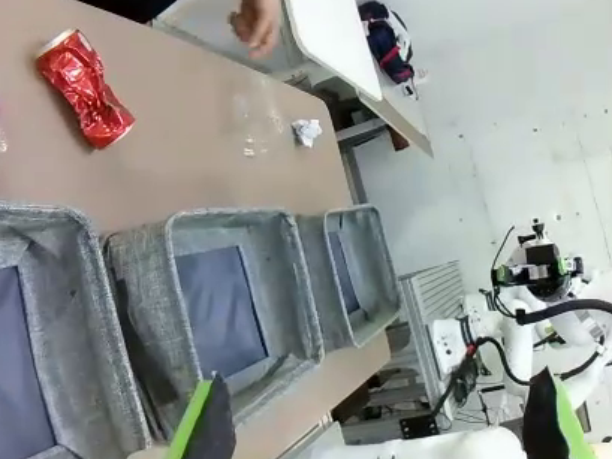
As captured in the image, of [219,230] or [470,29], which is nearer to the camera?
[219,230]

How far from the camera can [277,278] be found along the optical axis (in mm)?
751

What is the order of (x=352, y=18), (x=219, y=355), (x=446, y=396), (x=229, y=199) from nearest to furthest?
(x=219, y=355)
(x=229, y=199)
(x=352, y=18)
(x=446, y=396)

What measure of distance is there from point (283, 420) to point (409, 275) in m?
1.497

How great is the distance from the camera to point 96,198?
1.753ft

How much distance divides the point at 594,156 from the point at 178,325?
3.517 m

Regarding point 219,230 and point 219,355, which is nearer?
point 219,355

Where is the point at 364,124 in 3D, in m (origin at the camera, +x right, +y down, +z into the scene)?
(0.361, -0.660, 3.355)

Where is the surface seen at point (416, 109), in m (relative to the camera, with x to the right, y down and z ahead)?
(0.626, -0.688, 3.007)

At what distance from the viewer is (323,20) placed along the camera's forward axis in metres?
1.405

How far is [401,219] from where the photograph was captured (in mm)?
3845

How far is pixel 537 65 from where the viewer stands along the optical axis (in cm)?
339.6

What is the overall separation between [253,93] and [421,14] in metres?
2.571

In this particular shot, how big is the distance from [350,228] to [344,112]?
2.480 m

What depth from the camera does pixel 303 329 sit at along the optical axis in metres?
0.735

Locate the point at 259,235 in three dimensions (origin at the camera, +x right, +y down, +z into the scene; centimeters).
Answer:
(-6.4, 0.8, 75.0)

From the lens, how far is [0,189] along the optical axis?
0.430 meters

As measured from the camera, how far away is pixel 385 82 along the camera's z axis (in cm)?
233.9

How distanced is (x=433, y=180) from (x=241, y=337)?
323.6 cm

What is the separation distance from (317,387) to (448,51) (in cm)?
336.2

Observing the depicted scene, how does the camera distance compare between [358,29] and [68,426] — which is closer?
[68,426]

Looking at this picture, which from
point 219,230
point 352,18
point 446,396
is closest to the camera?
point 219,230

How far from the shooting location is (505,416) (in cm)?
252.8
